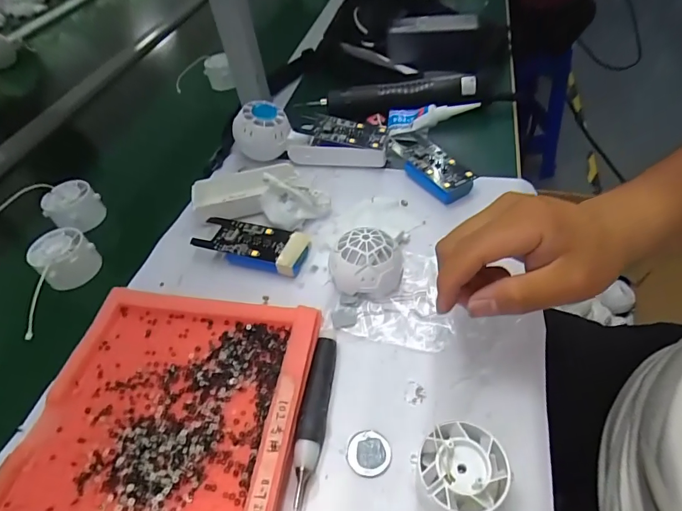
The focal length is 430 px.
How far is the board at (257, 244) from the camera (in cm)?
38.7
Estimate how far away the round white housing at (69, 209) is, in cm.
45.5
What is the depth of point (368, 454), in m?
0.270
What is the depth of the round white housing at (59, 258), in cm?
40.1
